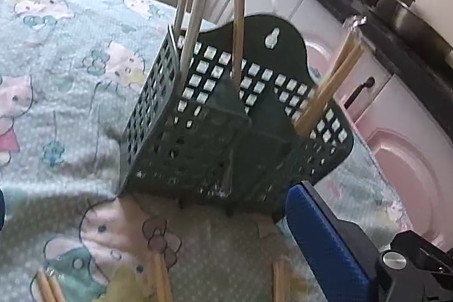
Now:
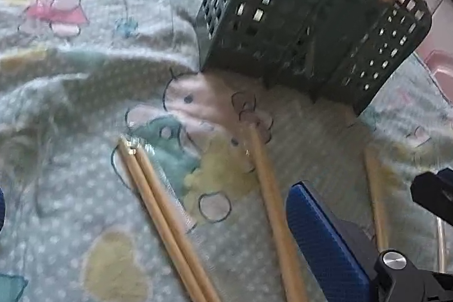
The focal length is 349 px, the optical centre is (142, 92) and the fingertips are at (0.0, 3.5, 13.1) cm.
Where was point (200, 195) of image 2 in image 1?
out of view
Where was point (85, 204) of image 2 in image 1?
out of view
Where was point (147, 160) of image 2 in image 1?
[59, 289]
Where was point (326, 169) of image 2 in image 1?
[228, 286]
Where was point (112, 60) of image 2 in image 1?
[33, 199]
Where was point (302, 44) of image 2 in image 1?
[222, 167]
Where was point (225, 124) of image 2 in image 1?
[133, 251]
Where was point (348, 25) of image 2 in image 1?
[264, 154]
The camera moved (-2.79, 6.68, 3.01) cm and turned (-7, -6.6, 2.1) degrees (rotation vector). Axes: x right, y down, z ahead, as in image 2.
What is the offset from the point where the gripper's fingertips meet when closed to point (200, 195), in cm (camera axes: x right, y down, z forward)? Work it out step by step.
In image 1: out of view, so can't triangulate
Depth ~ 17.4 cm
Right of the camera ~ 3.0 cm
Down from the camera ~ 5.4 cm
From the fingertips = (right, down, depth) - fingertips = (3.0, 5.4, 17.4) - (0.0, 3.5, 13.1) = (3.0, 1.9, 4.3) cm
Between the fingers? no
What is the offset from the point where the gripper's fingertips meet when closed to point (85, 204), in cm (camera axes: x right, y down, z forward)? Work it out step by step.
In image 1: out of view, so can't triangulate
Depth ~ 15.2 cm
Right of the camera ~ -2.6 cm
Down from the camera ~ 5.1 cm
From the fingertips = (right, down, depth) - fingertips = (-2.6, 5.1, 15.2) - (0.0, 3.5, 13.1) = (-2.6, 1.6, 2.1) cm
Between the fingers? no
